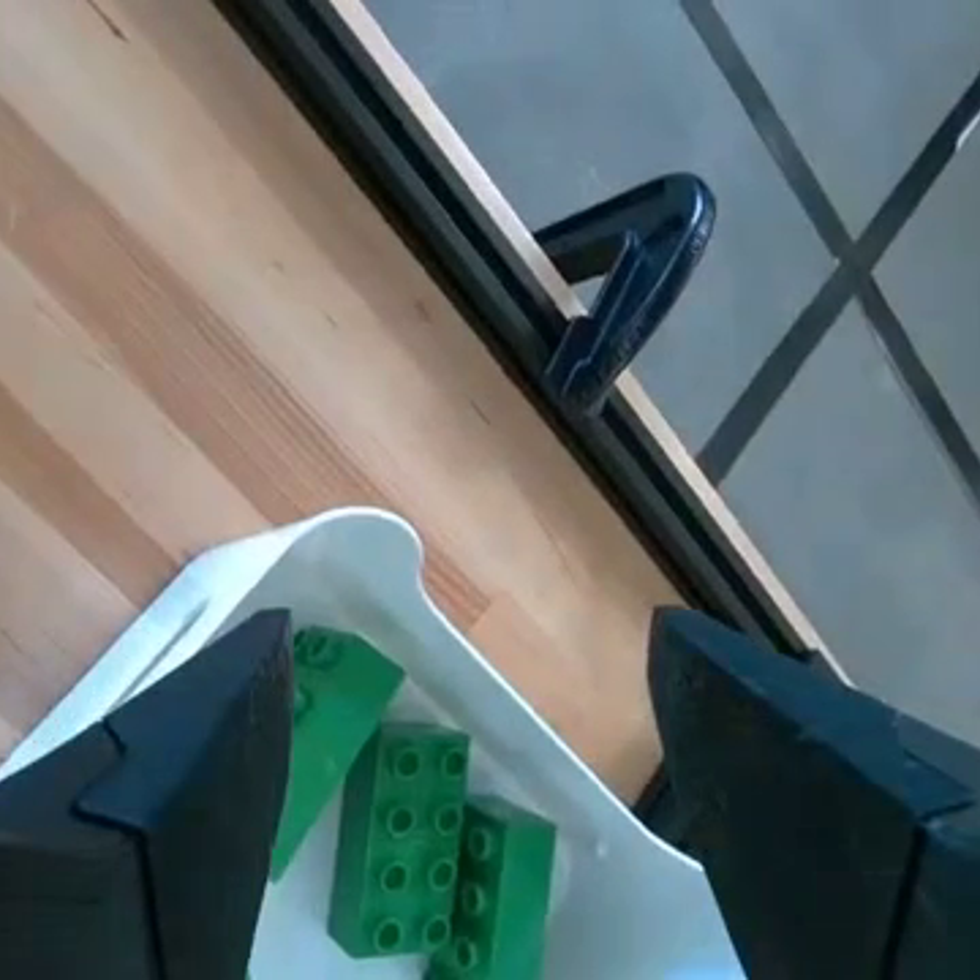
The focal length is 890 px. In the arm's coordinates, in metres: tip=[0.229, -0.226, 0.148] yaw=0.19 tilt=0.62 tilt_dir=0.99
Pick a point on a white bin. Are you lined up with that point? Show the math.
White bin: pixel (357, 545)
Going straight down, the gripper lands at: (214, 598)
Error right in the picture: about 0.026 m
Error up in the picture: about 0.012 m
Picture right, in the arm's axes = (cos(yaw), sin(yaw)) = (cos(0.19), sin(0.19)) = (0.982, 0.189)
Picture up, in the arm's axes = (-sin(yaw), cos(yaw)) = (-0.189, 0.982)
Move = error right * picture right + error up * picture up = 0.026 * (0.982, 0.189) + 0.012 * (-0.189, 0.982) = (0.023, 0.017) m
Target = tip + move = (0.229, -0.226) + (0.023, 0.017) = (0.252, -0.209) m
Length of the move = sqrt(0.023^2 + 0.017^2) = 0.029 m
Lined up (within 0.02 m)? 0.029 >= 0.02, so no
